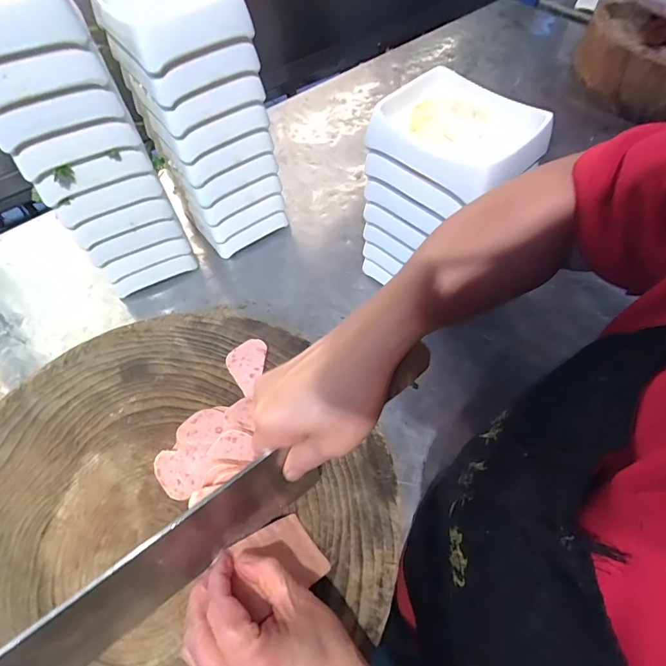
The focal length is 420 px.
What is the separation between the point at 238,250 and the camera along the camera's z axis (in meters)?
0.66

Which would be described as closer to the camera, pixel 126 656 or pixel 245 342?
pixel 126 656

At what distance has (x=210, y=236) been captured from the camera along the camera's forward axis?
0.64m

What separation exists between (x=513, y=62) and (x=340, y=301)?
2.323ft

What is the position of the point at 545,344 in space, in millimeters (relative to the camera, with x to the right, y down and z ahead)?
(293, 16, 576)

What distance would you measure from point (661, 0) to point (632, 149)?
0.77 m

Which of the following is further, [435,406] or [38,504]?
[435,406]

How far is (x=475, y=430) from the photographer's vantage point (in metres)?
0.51

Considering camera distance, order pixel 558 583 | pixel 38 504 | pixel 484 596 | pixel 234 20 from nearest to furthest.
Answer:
pixel 558 583, pixel 484 596, pixel 38 504, pixel 234 20

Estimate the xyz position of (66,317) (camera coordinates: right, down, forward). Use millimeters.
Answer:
(-396, -23, 618)

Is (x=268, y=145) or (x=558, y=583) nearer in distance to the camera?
(x=558, y=583)

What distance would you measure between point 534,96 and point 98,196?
34.11 inches

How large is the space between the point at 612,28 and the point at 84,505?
44.46 inches

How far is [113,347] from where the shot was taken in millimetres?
454

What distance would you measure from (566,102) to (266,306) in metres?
0.72

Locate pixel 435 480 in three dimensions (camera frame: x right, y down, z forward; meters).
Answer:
(0.116, 0.168, 0.475)

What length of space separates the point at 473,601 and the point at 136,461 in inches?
11.91

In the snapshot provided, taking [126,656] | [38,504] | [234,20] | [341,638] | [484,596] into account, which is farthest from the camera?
[234,20]

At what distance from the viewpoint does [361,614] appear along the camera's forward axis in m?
0.32

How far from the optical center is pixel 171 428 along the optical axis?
0.40 metres

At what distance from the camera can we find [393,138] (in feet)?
1.42

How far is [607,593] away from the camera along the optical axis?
180 mm

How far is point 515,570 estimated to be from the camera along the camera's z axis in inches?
8.82
